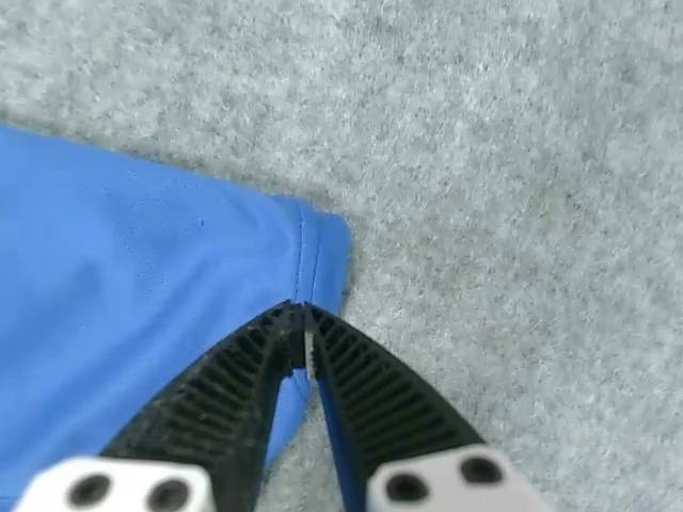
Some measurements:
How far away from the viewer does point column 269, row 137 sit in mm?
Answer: 179
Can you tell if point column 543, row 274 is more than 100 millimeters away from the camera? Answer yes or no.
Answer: yes
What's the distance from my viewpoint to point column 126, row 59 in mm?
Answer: 168
